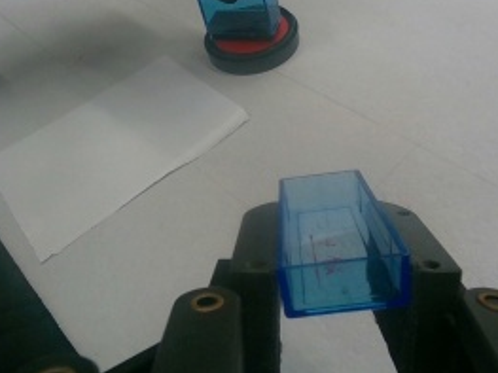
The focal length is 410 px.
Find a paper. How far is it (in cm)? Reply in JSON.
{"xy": [116, 148], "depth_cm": 26.5}
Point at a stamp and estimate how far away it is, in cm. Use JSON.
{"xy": [237, 8], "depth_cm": 26.7}
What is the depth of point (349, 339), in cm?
17.8
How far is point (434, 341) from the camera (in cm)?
7.6
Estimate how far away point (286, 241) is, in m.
0.091
